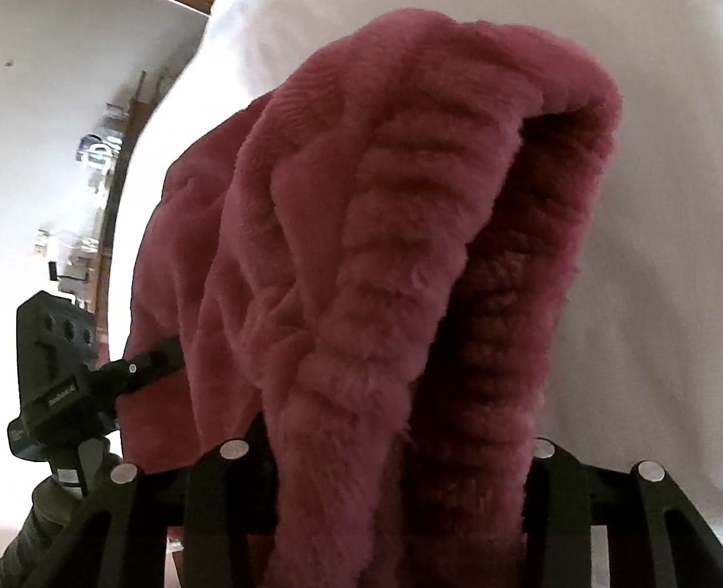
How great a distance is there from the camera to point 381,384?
62 mm

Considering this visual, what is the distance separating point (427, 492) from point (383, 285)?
47 mm

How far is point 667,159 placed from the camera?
0.366 feet

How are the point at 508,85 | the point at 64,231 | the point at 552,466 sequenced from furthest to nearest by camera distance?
the point at 64,231, the point at 552,466, the point at 508,85

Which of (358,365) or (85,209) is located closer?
(358,365)

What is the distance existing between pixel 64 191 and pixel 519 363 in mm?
2953

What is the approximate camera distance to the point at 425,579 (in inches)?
2.83

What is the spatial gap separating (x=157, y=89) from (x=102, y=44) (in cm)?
82.9

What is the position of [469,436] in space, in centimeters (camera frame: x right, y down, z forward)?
(2.2, 3.0, 7.4)

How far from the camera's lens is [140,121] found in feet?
6.747

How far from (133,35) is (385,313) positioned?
3822mm

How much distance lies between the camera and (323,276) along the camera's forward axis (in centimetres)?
7.0

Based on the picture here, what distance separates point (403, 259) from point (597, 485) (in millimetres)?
73

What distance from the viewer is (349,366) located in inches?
2.49

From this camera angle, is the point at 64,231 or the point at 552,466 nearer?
the point at 552,466

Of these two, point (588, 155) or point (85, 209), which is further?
point (85, 209)

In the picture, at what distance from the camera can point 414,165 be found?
0.060 meters

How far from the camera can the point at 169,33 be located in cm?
262.6

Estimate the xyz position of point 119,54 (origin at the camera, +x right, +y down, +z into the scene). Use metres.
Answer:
(-2.090, -1.986, 2.278)

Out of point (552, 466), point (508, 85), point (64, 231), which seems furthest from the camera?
point (64, 231)

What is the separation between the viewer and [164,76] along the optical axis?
2.406 meters

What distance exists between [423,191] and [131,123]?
2.720 m

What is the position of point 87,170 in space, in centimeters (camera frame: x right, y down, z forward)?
(-198.5, -86.2, 212.8)
